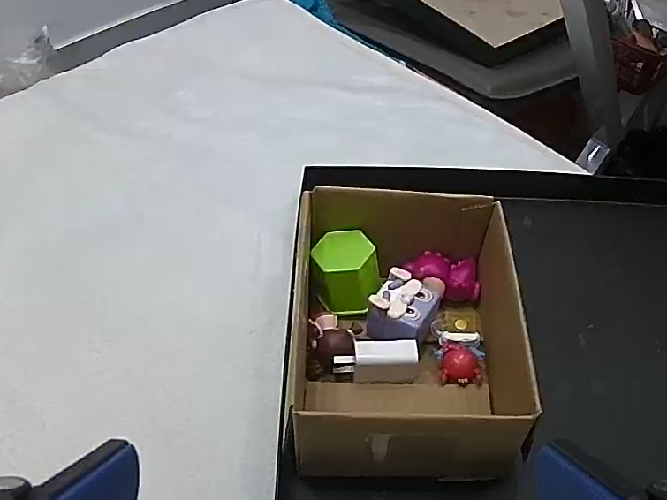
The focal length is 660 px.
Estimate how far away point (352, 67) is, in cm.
78.2
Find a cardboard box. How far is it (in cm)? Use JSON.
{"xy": [418, 428], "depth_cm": 37.4}
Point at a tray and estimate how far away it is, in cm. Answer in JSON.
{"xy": [648, 361], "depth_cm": 50.1}
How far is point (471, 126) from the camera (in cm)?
70.0
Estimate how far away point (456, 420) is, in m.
0.368
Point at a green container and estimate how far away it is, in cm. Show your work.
Location: (344, 257)
Endpoints: (339, 230), (353, 316)
Apparent span = √((353 - 339)² + (316 - 230)²) = 87 px
Real span ≈ 6.6 cm
Depth = focal length · real span / apparent span = 660 · 6.6 / 87 = 50.1 cm
